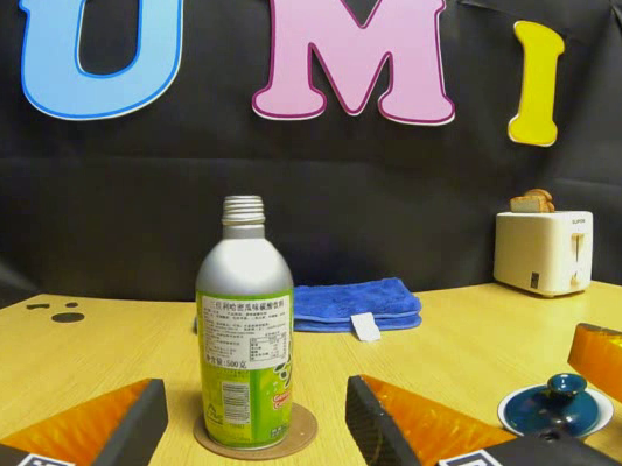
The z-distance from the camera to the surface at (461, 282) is 52.9 cm.
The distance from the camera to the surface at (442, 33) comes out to 41.7 cm.
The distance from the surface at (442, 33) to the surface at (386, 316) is 41.7 cm.
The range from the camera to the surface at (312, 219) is 45.3 cm.
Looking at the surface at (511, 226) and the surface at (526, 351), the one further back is the surface at (511, 226).
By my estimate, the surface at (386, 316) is 38.9 cm from the camera.
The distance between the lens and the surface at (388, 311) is 40.4 cm.
